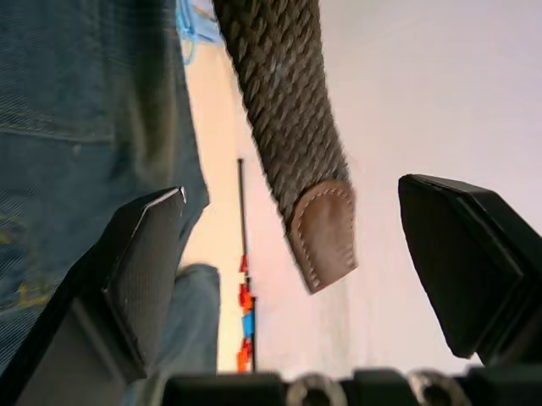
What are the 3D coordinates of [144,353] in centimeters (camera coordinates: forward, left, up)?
(6.9, 2.5, -3.2)

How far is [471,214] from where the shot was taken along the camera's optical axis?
0.067 metres

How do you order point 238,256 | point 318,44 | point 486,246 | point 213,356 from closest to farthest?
point 486,246 < point 318,44 < point 213,356 < point 238,256

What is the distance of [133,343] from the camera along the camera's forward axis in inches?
2.55

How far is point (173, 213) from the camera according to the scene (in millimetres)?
95

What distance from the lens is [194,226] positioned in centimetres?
40.1

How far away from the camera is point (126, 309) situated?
62 mm

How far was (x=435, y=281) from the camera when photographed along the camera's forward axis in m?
0.079

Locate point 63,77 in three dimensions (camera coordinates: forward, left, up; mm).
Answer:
(163, 101, 63)

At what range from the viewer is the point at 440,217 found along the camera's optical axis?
7.6 centimetres

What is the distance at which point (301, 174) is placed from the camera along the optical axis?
0.119 metres

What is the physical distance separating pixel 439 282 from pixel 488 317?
0.66 inches

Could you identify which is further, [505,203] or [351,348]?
[351,348]

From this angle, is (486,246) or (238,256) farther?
(238,256)

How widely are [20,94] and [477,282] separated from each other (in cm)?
17.7

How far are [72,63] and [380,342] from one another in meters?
0.598

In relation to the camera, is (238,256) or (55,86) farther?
(238,256)

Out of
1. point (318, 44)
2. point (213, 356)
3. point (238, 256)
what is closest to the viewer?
point (318, 44)

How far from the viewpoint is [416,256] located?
0.298 ft

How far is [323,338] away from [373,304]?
0.128m

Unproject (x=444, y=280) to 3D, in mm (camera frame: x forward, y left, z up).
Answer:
(75, -43, -19)

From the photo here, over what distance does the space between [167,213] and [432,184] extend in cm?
7.1

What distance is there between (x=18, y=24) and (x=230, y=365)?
1.573ft
